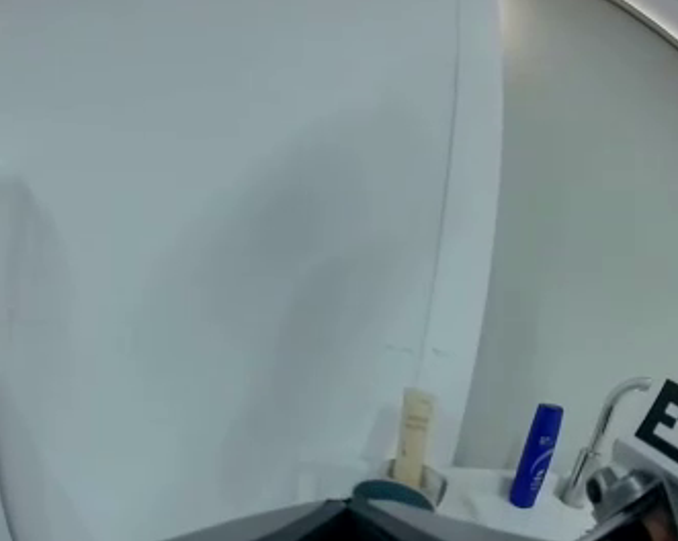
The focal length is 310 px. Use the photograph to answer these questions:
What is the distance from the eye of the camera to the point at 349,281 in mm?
492

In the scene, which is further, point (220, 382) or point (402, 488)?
point (220, 382)

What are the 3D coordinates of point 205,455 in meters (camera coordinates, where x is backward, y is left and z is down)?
(-0.436, 0.232, 0.304)

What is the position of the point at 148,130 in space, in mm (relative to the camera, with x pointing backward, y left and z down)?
(-550, 359, -287)

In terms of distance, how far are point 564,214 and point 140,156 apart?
3.016ft

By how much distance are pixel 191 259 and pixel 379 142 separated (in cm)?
37.2

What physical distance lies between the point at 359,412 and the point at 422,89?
58.9 cm

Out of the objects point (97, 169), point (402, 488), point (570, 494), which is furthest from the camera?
point (97, 169)

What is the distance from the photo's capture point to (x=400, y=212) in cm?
51.3

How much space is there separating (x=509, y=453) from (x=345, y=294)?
53.7 centimetres

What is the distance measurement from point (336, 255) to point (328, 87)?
0.320 m

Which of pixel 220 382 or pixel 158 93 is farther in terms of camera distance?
pixel 158 93

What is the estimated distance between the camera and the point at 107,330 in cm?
47.8

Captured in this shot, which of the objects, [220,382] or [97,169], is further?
[97,169]

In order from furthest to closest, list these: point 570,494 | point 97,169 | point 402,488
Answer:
point 97,169, point 570,494, point 402,488

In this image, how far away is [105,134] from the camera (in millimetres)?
553

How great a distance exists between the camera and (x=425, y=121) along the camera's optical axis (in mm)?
545

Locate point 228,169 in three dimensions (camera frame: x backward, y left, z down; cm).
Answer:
(-53.0, 18.7, -18.0)

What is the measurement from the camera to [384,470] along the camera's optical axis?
0.348m

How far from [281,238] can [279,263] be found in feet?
0.132

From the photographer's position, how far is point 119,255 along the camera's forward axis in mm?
504

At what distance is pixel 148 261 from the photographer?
0.501 metres

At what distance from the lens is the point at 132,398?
45.5 cm
